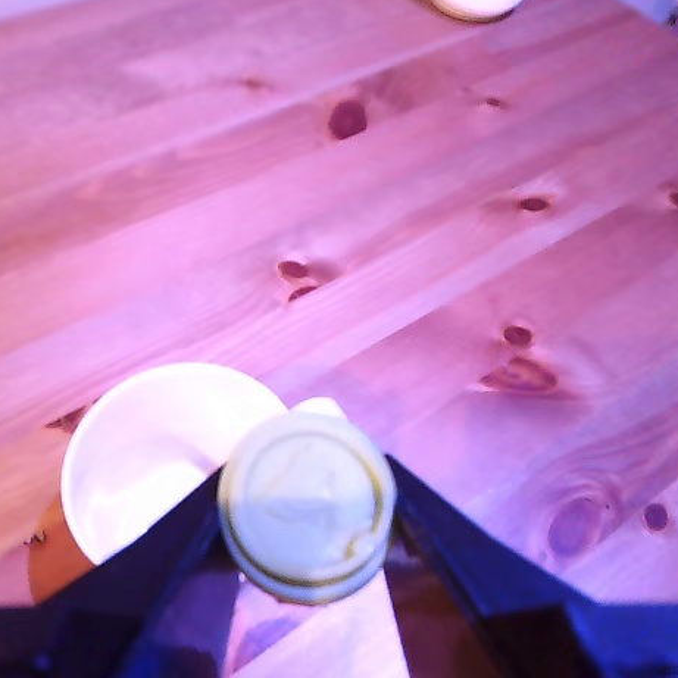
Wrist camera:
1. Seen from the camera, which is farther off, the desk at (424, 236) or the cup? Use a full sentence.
Depth comparison of the desk and the cup: the farther is the desk.
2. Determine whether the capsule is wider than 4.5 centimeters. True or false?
False.
